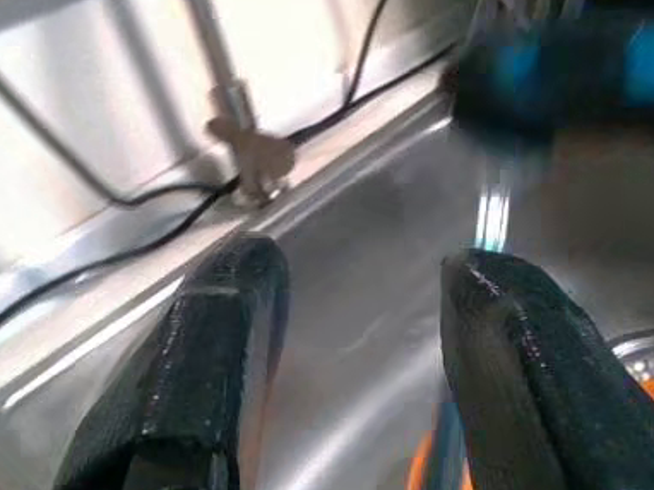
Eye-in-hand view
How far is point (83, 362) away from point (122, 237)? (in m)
0.124 meters.
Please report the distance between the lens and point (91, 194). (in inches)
19.4 inches.
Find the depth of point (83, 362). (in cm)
39.7 centimeters.
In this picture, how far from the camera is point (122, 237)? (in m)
0.497 meters.
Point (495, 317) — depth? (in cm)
7.8 centimeters.
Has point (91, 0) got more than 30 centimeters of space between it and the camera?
Yep.
